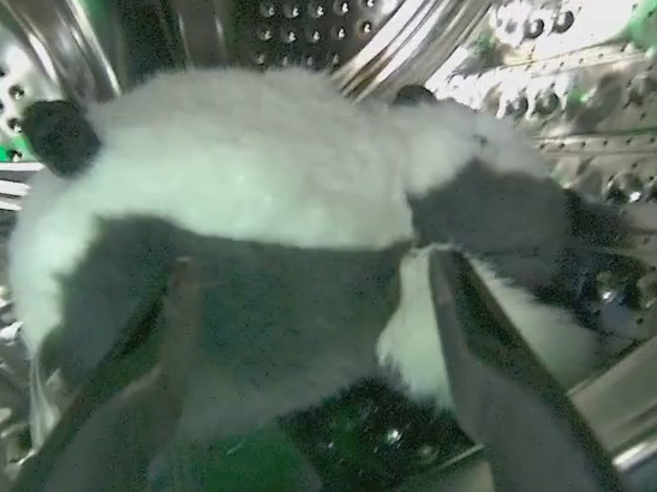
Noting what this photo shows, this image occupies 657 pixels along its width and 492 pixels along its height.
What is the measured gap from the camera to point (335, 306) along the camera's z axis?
0.550 ft

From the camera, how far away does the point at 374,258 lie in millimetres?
168

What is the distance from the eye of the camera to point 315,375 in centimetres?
17.2

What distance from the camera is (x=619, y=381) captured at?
0.448 feet
